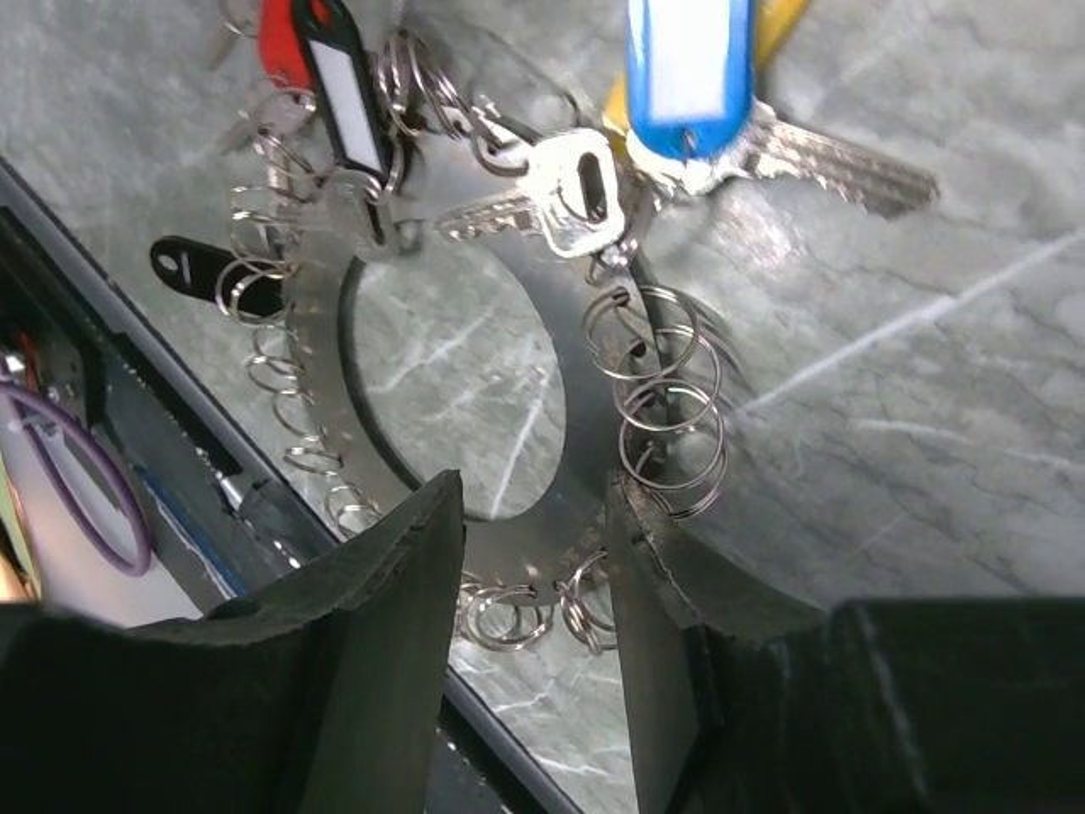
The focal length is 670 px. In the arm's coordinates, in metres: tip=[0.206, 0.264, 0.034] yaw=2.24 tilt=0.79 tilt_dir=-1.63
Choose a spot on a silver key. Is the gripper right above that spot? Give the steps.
Silver key: at (563, 202)
Spot straight below the gripper: (587, 452)
Offset right in the picture: about -0.004 m
Offset up in the picture: about 0.059 m
Picture right, in the arm's axes = (cos(yaw), sin(yaw)) = (cos(2.24), sin(2.24)) = (-0.620, 0.784)
Picture up, in the arm's axes = (-sin(yaw), cos(yaw)) = (-0.784, -0.620)
Move = offset right * picture right + offset up * picture up = -0.004 * (-0.620, 0.784) + 0.059 * (-0.784, -0.620) = (-0.044, -0.040) m
Goal = tip + move = (0.206, 0.264) + (-0.044, -0.040) = (0.162, 0.224) m
Distance to move = sqrt((-0.044)^2 + (-0.040)^2) = 0.059 m
Lined up (within 0.02 m)? 0.059 >= 0.02, so no
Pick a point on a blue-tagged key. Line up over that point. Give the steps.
Blue-tagged key: at (690, 46)
Spot straight below the gripper: (587, 452)
Offset right in the picture: about 0.025 m
Offset up in the picture: about 0.087 m
Picture right, in the arm's axes = (cos(yaw), sin(yaw)) = (cos(2.24), sin(2.24)) = (-0.620, 0.784)
Picture up, in the arm's axes = (-sin(yaw), cos(yaw)) = (-0.784, -0.620)
Move = offset right * picture right + offset up * picture up = 0.025 * (-0.620, 0.784) + 0.087 * (-0.784, -0.620) = (-0.084, -0.034) m
Goal = tip + move = (0.206, 0.264) + (-0.084, -0.034) = (0.122, 0.230) m
Distance to move = sqrt((-0.084)^2 + (-0.034)^2) = 0.091 m
Lined up to begin with (within 0.02 m)? 0.091 >= 0.02, so no
